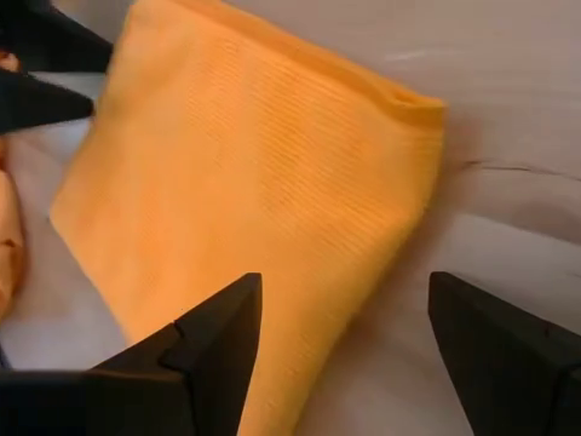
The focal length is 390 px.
larger camera distance the spot at (344, 321) or the spot at (516, 214): The spot at (344, 321)
nearest pick (the spot at (415, 61), the spot at (495, 334)): The spot at (495, 334)
Euclidean the spot at (515, 126)–the spot at (495, 334): 0.051 m
the spot at (52, 162) or the spot at (530, 292) farther away: The spot at (52, 162)
distance between the spot at (530, 292) and the spot at (52, 162): 0.327 m
